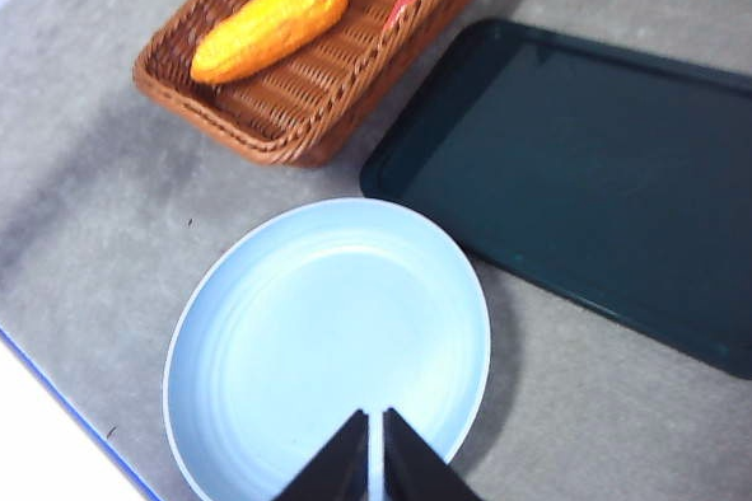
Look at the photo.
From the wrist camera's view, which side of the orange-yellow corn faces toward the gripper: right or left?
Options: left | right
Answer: right
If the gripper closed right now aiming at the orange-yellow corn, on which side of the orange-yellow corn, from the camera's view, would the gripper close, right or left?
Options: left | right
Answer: right
